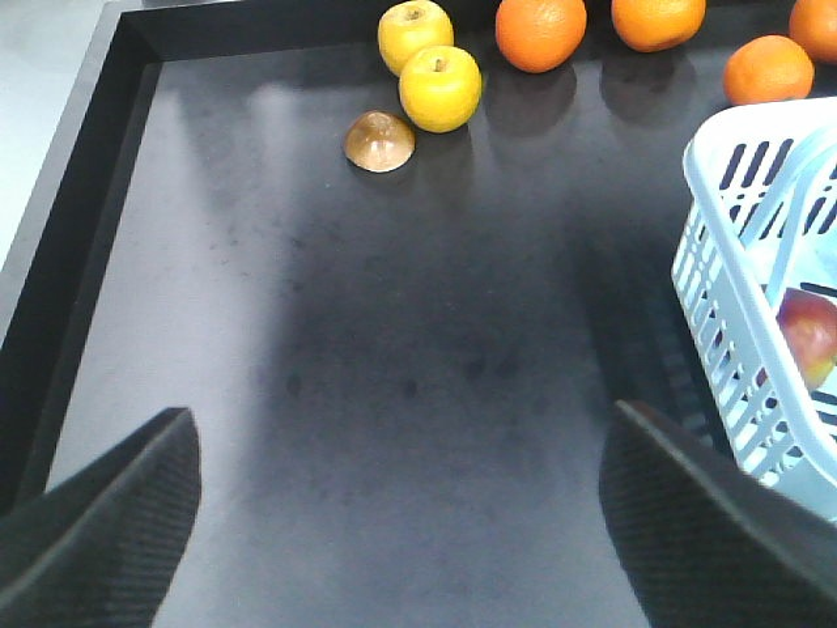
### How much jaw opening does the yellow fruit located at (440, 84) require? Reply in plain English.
Looks like 7.7 cm.

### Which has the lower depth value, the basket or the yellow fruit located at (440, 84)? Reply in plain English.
The basket, it seems.

